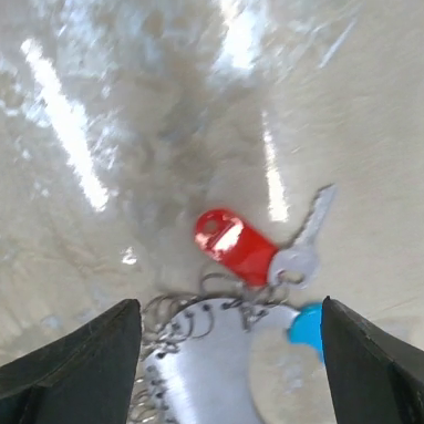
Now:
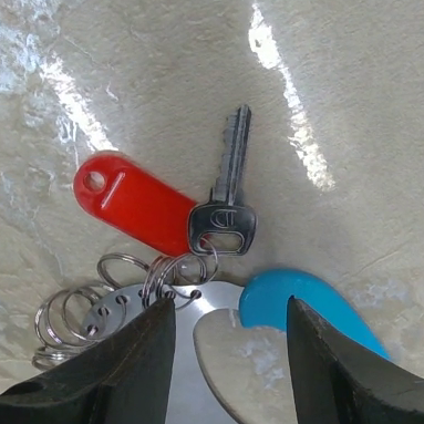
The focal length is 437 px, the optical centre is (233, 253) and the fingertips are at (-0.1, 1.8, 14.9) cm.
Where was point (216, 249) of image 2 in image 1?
[285, 282]
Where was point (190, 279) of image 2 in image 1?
[262, 301]
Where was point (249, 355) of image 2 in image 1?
[281, 365]
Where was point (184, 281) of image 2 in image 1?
[257, 302]
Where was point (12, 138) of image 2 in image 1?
[164, 176]
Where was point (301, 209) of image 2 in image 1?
[349, 263]
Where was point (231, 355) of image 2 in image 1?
[268, 364]
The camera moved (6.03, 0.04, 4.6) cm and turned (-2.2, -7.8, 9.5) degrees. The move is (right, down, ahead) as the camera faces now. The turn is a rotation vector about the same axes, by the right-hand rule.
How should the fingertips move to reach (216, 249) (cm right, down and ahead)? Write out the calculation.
Same point in image 1: (285, 282)
Lens distortion: small
Corrected for the turn = (285, 282) rotated by (2.2, 7.8, -9.5) degrees = (349, 252)
Shift in x = 349 − 216 = 133 px
Pixels from centre = 349 − 233 = 116 px
Depth = (focal length × move right − pixels from centre × move ahead) / shift = (437 × 6.03 − 116 × 4.6) / 133 = (2635.11 − 533.6) / 133 = 2101.51 / 133 = 15.8 cm
Right of the camera = (x − centre x) × depth / focal length = (216 − 233) × 15.8 / 437 = -0.6 cm
Down from the camera = (y − centre y) × depth / focal length = (249 − 253) × 15.8 / 437 = -0.1 cm
From the fingertips = (right, down, depth) − fingertips = (-0.6, -0.1, 15.8) − (-0.1, 1.8, 14.9) = (-0.5, -1.9, 0.9) cm
Would closing now pinch that exact spot? no
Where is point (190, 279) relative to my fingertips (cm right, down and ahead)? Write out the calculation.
Same point in image 1: (262, 301)
Lens distortion: small
Corrected for the turn = (262, 301) rotated by (2.2, 7.8, -9.5) degrees = (329, 274)
Shift in x = 329 − 190 = 139 px
Pixels from centre = 329 − 233 = 96 px
Depth = (focal length × move right − pixels from centre × move ahead) / shift = (437 × 6.03 − 96 × 4.6) / 139 = (2635.11 − 441.6) / 139 = 2193.51 / 139 = 15.8 cm
Right of the camera = (x − centre x) × depth / focal length = (190 − 233) × 15.8 / 437 = -1.6 cm
Down from the camera = (y − centre y) × depth / focal length = (279 − 253) × 15.8 / 437 = 0.9 cm
From the fingertips = (right, down, depth) − fingertips = (-1.6, 0.9, 15.8) − (-0.1, 1.8, 14.9) = (-1.5, -0.9, 0.9) cm
Would closing now pinch that exact spot? maybe
